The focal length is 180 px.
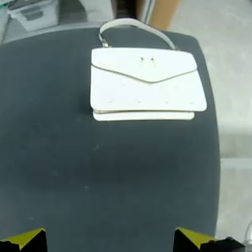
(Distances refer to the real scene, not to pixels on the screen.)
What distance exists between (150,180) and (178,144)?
89 mm

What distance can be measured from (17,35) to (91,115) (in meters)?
1.234

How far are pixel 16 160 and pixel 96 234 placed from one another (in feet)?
0.710

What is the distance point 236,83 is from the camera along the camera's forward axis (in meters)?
1.279

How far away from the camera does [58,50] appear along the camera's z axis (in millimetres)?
360

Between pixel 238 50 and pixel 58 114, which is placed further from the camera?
pixel 238 50

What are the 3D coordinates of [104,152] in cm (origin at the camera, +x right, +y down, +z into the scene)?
(-4.0, 4.8, 32.4)

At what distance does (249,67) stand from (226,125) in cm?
72.7

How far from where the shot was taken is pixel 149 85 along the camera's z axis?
11.54 inches

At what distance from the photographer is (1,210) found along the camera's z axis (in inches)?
10.98

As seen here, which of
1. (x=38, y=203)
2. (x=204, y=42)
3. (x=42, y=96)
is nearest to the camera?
(x=38, y=203)

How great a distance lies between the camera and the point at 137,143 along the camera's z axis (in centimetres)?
33.3

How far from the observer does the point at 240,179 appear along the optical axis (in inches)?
44.07

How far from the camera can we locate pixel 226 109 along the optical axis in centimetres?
121.3

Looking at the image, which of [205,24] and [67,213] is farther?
[205,24]

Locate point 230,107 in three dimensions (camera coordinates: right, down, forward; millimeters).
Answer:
(801, -182, 1223)

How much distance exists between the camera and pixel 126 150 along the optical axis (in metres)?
0.329

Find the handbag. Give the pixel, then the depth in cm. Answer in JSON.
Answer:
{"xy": [145, 84], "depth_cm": 29.3}
